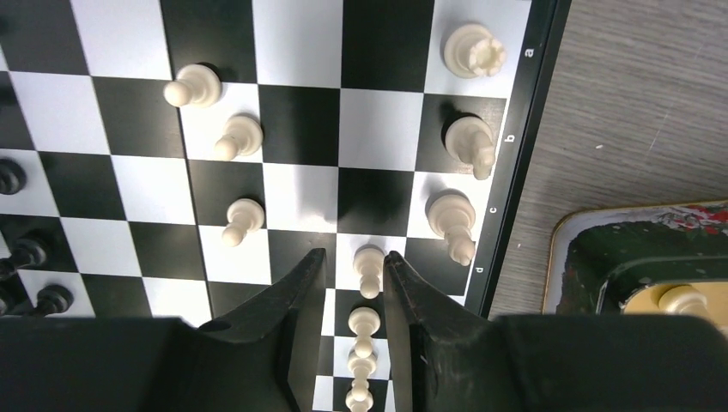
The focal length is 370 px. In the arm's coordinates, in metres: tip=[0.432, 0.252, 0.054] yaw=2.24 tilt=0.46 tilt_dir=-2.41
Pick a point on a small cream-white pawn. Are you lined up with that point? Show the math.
Small cream-white pawn: at (246, 215)
Going straight down, the gripper lands at: (354, 232)
Offset right in the picture ≈ -0.045 m
Offset up in the picture ≈ 0.013 m
Picture right, in the arm's axes = (cos(yaw), sin(yaw)) = (cos(2.24), sin(2.24)) = (-0.620, 0.784)
Picture up, in the arm's axes = (-sin(yaw), cos(yaw)) = (-0.784, -0.620)
Move = offset right × picture right + offset up × picture up = -0.045 × (-0.620, 0.784) + 0.013 × (-0.784, -0.620) = (0.018, -0.043) m
New position = tip + move = (0.432, 0.252) + (0.018, -0.043) = (0.450, 0.209) m
Length of the move = √(0.018² + (-0.043)²) = 0.047 m
Lined up (within 0.02 m)? 0.047 ≥ 0.02, so no
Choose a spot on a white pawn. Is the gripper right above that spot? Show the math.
White pawn: at (193, 90)
Going straight down, the gripper lands at: (354, 232)
Offset right in the picture ≈ -0.053 m
Offset up in the picture ≈ 0.064 m
Picture right, in the arm's axes = (cos(yaw), sin(yaw)) = (cos(2.24), sin(2.24)) = (-0.620, 0.784)
Picture up, in the arm's axes = (-sin(yaw), cos(yaw)) = (-0.784, -0.620)
Move = offset right × picture right + offset up × picture up = -0.053 × (-0.620, 0.784) + 0.064 × (-0.784, -0.620) = (-0.017, -0.081) m
New position = tip + move = (0.432, 0.252) + (-0.017, -0.081) = (0.415, 0.171) m
Length of the move = √((-0.017)² + (-0.081)²) = 0.083 m
Lined up (within 0.02 m)? 0.083 ≥ 0.02, so no
